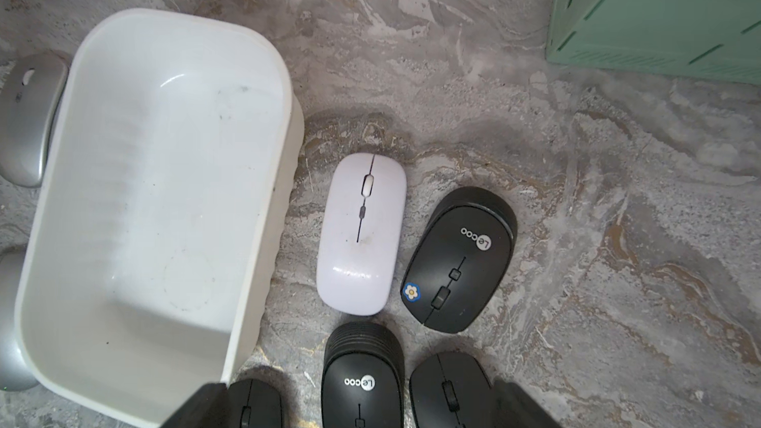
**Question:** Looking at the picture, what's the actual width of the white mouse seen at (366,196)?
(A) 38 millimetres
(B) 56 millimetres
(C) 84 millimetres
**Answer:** B

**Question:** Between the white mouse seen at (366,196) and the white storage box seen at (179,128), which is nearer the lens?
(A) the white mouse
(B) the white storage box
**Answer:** A

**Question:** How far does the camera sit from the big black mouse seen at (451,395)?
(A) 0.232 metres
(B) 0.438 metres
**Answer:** A

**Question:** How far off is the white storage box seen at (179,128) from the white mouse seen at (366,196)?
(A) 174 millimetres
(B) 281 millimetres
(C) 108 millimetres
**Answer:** A

